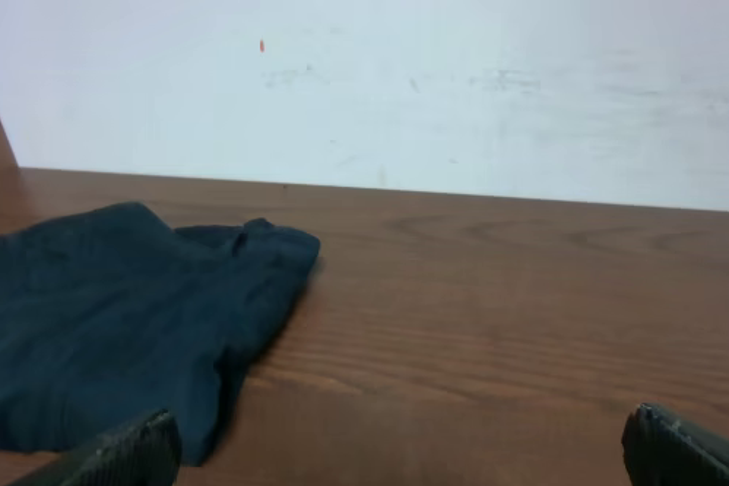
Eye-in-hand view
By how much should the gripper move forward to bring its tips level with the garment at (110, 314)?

18.2 centimeters

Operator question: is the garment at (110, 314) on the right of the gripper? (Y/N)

N

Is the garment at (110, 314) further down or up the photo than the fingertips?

up

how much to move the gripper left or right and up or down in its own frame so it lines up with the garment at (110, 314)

left by 18.6 centimeters, down by 8.8 centimeters

